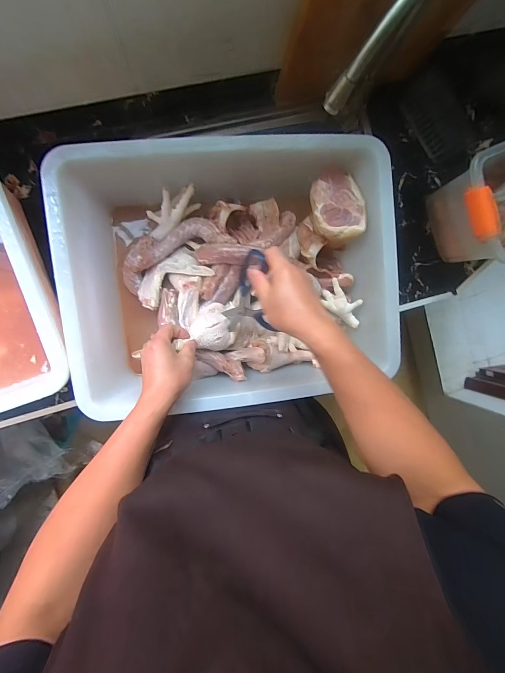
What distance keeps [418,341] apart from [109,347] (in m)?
1.298

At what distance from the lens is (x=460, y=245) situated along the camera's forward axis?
0.593 m

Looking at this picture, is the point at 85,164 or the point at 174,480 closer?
the point at 174,480

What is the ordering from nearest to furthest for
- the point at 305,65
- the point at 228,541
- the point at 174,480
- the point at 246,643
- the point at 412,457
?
the point at 246,643 → the point at 228,541 → the point at 174,480 → the point at 412,457 → the point at 305,65

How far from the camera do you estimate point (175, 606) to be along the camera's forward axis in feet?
0.608

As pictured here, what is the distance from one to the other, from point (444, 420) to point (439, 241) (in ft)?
3.228

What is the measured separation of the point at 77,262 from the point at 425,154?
68.7 cm

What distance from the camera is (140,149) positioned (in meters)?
0.473

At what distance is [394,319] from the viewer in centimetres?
49.2

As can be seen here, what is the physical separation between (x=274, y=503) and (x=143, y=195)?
0.482 meters

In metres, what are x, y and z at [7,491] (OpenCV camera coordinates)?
(-0.709, 0.448, 0.899)

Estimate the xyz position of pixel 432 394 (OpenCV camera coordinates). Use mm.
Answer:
(787, 252, 1357)

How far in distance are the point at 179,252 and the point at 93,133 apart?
0.248 m

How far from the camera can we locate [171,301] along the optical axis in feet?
1.783

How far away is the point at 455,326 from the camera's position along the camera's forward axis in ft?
4.319

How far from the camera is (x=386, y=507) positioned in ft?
0.703

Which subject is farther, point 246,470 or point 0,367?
point 0,367

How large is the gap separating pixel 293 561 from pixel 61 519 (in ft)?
0.860

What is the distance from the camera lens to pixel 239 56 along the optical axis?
0.467 meters

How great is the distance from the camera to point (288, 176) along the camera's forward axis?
21.45 inches

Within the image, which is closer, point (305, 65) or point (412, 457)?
point (412, 457)

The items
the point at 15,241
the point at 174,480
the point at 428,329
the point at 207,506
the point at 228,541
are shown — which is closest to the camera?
the point at 228,541

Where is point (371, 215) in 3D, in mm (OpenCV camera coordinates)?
(191, -194, 497)
